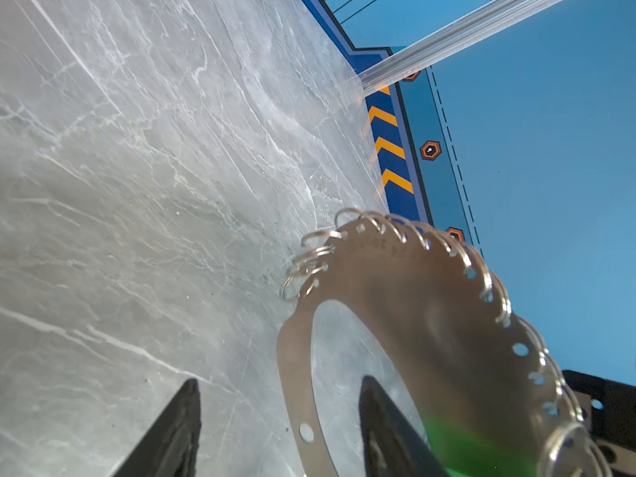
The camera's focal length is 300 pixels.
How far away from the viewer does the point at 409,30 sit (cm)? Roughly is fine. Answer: About 68 cm.
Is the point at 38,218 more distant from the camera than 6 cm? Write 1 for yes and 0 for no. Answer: 1
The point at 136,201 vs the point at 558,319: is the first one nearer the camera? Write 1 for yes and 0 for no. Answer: 1
